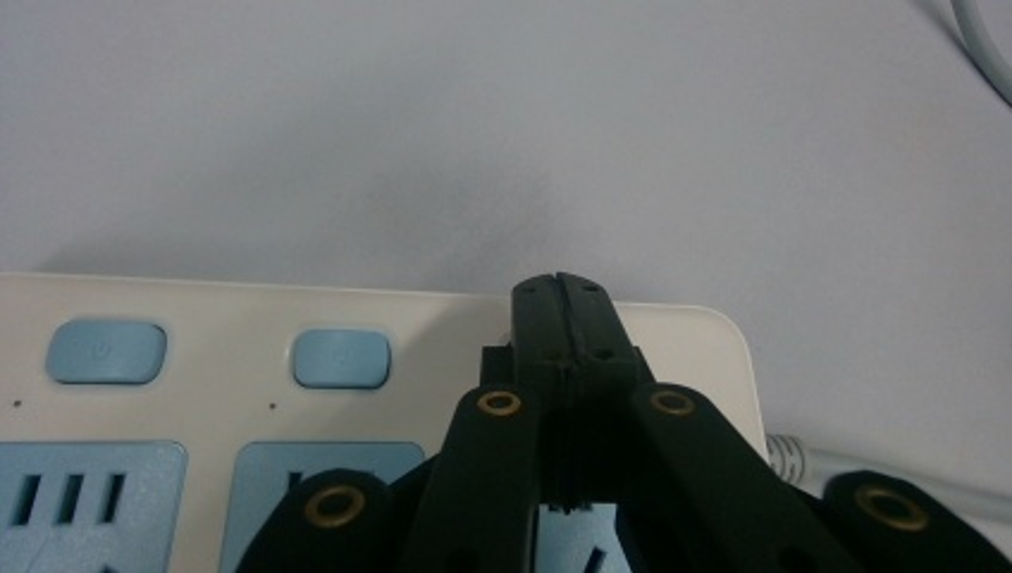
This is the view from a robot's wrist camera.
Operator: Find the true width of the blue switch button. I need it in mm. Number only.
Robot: 11
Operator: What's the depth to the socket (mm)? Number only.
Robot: 94
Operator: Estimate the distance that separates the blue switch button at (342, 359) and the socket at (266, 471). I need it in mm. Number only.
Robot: 24
